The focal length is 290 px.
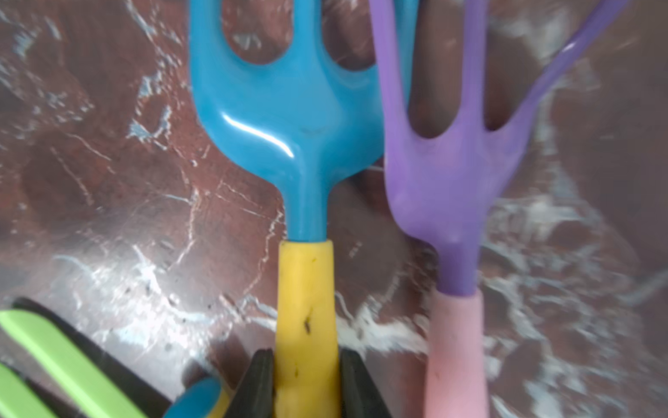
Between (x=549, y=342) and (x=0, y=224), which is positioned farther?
(x=549, y=342)

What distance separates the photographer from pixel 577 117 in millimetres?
128

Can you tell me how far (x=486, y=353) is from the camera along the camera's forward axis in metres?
0.140

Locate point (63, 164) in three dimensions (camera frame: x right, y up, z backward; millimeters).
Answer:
(-99, 15, -95)

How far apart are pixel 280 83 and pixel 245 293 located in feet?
0.251

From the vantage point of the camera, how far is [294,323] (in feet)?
0.273

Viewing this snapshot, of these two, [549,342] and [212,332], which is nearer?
[212,332]

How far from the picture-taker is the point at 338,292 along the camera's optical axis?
0.402 ft

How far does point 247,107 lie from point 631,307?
0.615 feet

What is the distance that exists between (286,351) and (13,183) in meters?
0.113

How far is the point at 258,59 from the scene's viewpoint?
0.101 meters

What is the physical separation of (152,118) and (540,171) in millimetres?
155

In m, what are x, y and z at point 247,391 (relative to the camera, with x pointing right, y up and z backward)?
(-0.023, -0.044, -0.074)

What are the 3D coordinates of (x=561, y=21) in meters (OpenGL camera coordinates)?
(0.087, 0.068, -0.119)

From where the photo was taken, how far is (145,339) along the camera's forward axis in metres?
0.111

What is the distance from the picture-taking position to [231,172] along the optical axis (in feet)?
0.349

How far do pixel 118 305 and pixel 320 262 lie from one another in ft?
0.284

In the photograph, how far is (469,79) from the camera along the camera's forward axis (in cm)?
11.2

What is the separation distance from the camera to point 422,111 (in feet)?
0.380

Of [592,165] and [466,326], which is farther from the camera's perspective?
[592,165]
